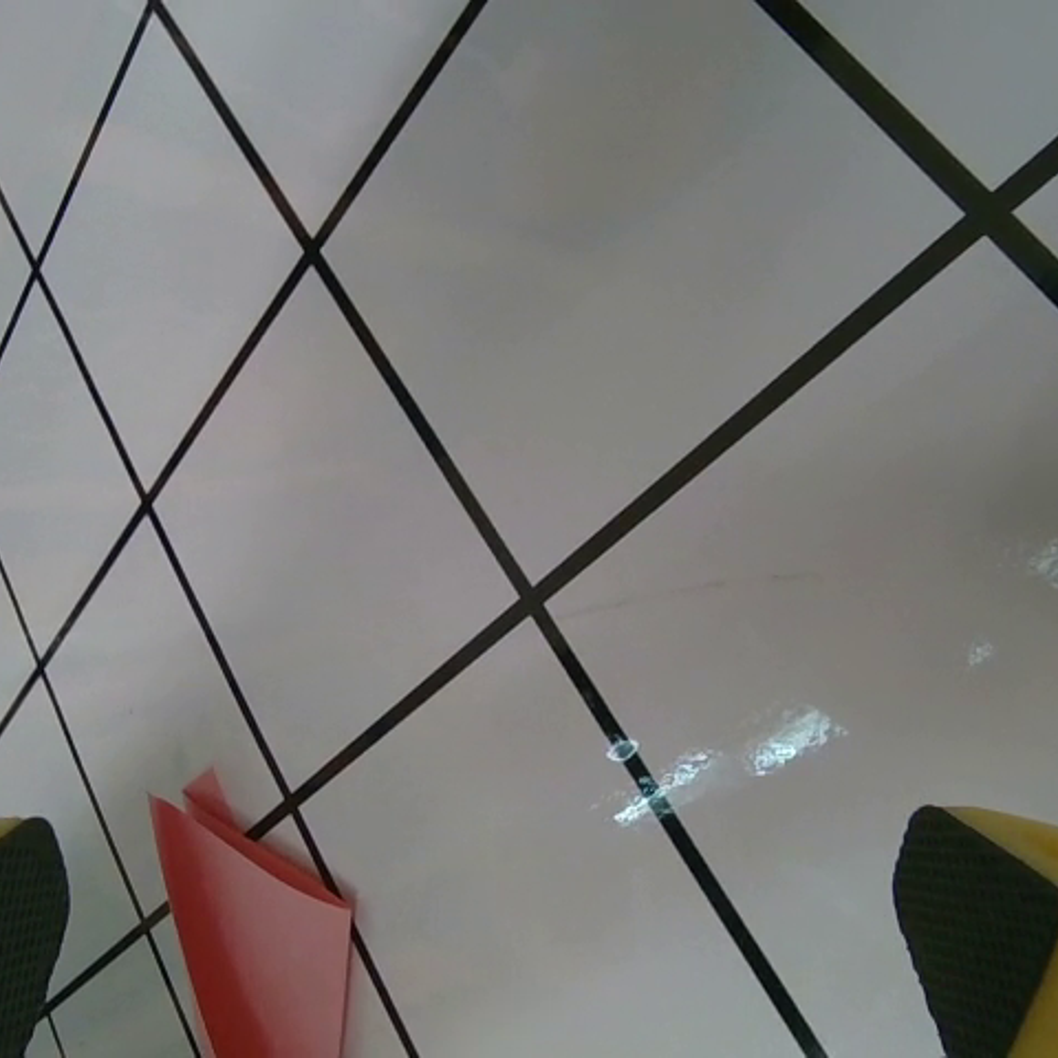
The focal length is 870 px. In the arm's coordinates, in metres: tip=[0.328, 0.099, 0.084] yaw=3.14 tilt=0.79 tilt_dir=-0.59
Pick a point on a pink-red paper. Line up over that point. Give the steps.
Pink-red paper: pixel (263, 926)
Where the gripper would land: (756, 714)
Error right in the picture: about -0.141 m
Error up in the picture: about -0.082 m
Picture right, in the arm's axes = (cos(yaw), sin(yaw)) = (cos(3.14), sin(3.14)) = (-1.000, 0.002)
Picture up, in the arm's axes = (-sin(yaw), cos(yaw)) = (-0.002, -1.000)
Move = error right * picture right + error up * picture up = -0.141 * (-1.000, 0.002) + (-0.082) * (-0.002, -1.000) = (0.141, 0.082) m
New position = tip + move = (0.328, 0.099) + (0.141, 0.082) = (0.469, 0.181) m
Distance to move = sqrt(0.141^2 + 0.082^2) = 0.163 m
Lined up already (within 0.02 m)? 0.163 >= 0.02, so no
